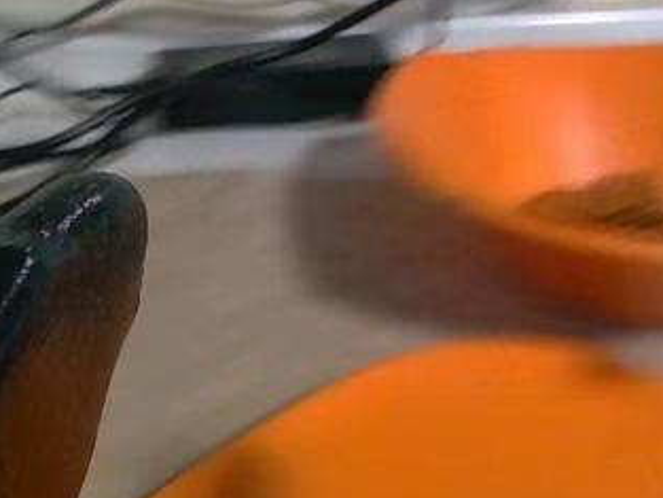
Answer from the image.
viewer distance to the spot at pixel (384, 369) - 24.0 centimetres
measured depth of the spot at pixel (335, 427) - 22.5 centimetres
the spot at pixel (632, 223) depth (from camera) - 31.9 centimetres
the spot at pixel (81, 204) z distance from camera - 8.7 centimetres
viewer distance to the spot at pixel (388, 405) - 23.0 centimetres
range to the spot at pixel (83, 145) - 38.8 centimetres
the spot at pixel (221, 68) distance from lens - 43.2 centimetres
